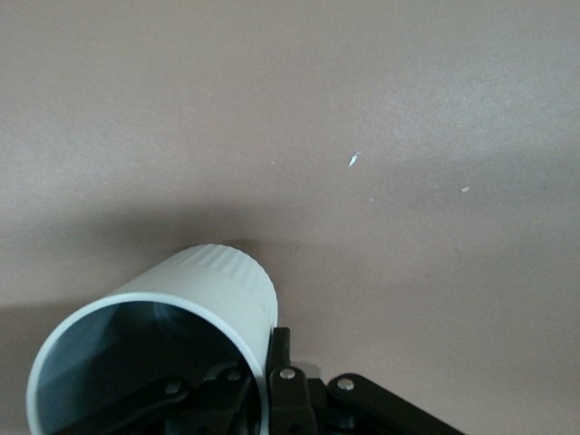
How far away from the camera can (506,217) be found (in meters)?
0.202

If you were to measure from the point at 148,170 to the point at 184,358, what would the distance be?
11.2 cm

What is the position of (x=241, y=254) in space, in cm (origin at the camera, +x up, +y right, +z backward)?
(-2.1, -3.0, -20.6)

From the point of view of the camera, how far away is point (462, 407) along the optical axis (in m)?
0.218

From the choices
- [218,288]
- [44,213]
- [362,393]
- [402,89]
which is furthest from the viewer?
[44,213]

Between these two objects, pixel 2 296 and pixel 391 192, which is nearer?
pixel 391 192

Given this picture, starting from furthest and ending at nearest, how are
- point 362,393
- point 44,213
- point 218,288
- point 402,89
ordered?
point 44,213, point 402,89, point 218,288, point 362,393

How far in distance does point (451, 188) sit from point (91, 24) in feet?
0.750

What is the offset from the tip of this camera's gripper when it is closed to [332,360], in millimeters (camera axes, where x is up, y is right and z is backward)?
(-29, 36, -55)

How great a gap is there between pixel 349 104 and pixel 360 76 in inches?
0.65

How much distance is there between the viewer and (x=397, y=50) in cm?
19.4

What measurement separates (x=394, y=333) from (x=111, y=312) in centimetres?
15.8

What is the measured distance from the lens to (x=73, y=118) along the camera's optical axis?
0.685 ft

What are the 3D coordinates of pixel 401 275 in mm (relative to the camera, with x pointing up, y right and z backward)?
(-34, 66, -210)

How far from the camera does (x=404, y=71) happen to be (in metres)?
0.195

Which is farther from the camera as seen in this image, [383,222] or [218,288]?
[383,222]

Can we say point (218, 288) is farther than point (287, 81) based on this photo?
No

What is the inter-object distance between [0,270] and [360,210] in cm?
23.2

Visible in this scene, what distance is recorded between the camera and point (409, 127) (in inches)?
7.83

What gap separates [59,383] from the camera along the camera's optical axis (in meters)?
0.131

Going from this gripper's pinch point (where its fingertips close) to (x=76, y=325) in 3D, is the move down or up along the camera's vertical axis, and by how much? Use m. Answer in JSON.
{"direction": "up", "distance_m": 0.021}

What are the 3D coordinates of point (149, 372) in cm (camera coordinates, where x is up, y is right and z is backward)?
(-7.9, -7.4, -18.0)

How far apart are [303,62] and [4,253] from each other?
22.1 cm

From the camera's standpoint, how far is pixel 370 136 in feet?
0.659

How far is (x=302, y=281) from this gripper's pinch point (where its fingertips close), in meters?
0.057

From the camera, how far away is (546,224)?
20.2cm

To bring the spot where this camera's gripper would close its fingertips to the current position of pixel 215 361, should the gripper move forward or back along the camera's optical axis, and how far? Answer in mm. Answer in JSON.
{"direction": "forward", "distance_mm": 38}
